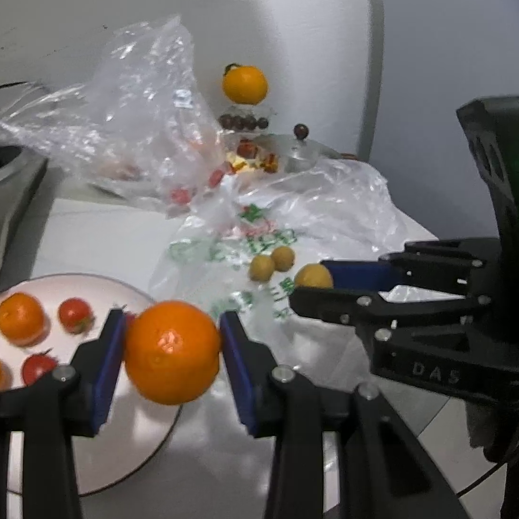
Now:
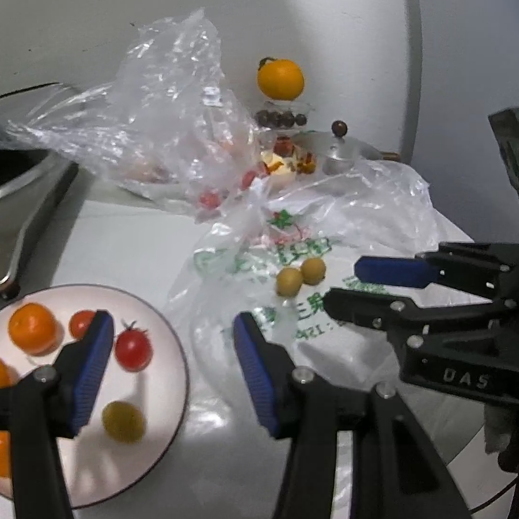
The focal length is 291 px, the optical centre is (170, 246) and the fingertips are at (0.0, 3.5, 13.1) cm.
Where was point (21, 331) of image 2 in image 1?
[10, 322]
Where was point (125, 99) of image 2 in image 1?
[102, 98]
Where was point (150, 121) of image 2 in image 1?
[124, 120]
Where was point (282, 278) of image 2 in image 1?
[256, 264]
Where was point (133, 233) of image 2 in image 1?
[105, 228]
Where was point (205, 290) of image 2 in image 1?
[184, 278]
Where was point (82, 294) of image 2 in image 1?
[68, 283]
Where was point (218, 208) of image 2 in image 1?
[189, 204]
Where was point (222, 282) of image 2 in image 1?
[200, 270]
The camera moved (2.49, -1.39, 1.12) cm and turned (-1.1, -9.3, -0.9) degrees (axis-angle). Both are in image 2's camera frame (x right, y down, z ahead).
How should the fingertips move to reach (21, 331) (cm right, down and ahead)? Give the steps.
Same point in image 1: (10, 322)
Lens distortion: noticeable, but triangulation still works here
Corrected for the turn = (10, 322) rotated by (1.1, 9.3, 0.9) degrees = (66, 309)
Shift in x = 66 - 21 = 45 px
Pixels from centre = 66 - 170 = -104 px
Depth = (focal length × move right - pixels from centre × move ahead) / shift = (291 × 2.49 - (-104) × 1.12) / 45 = (724.59 - (-116.48)) / 45 = 841.07 / 45 = 18.7 cm
Right of the camera ≈ -11.0 cm
Down from the camera ≈ 6.3 cm
Offset = (right, down, depth) - fingertips = (-11.0, 6.3, 18.7) - (0.0, 3.5, 13.1) = (-11.0, 2.8, 5.6) cm
Between the fingers? no
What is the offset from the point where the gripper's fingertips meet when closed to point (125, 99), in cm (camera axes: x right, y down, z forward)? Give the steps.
Same point in image 1: (102, 98)
Lens distortion: too large to triangulate
Depth by eye ≈ 29.5 cm
Right of the camera ≈ -5.1 cm
Down from the camera ≈ -16.5 cm
Offset = (right, down, depth) - fingertips = (-5.1, -16.5, 29.5) - (0.0, 3.5, 13.1) = (-5.1, -20.0, 16.4) cm
Between the fingers? no
